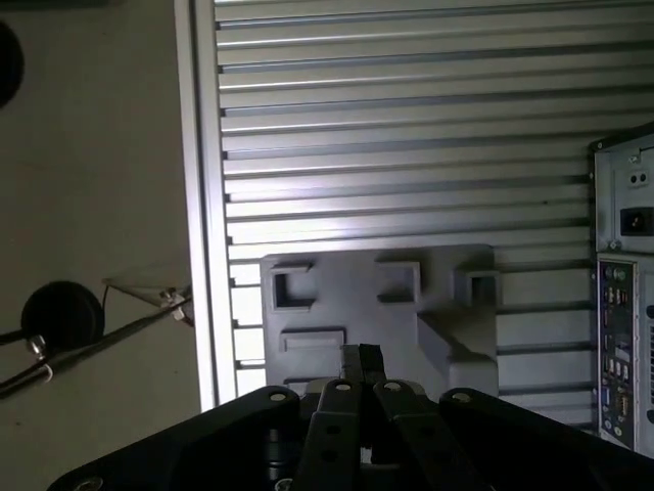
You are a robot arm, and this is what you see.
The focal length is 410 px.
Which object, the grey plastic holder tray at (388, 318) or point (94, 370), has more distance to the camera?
Point (94, 370)
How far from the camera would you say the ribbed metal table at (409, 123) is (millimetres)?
372 millimetres
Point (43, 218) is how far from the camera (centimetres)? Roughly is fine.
118 centimetres
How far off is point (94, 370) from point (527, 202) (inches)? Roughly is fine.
50 inches
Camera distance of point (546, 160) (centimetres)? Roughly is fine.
37 centimetres
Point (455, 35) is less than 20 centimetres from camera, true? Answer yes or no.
No
